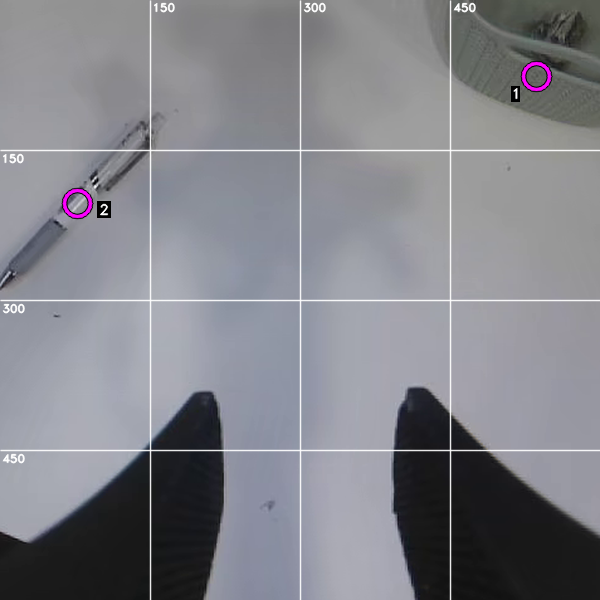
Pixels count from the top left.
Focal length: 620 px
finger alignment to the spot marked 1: right by 131 mm and up by 33 mm
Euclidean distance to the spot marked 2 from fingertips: 319 mm
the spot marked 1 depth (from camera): 340 mm
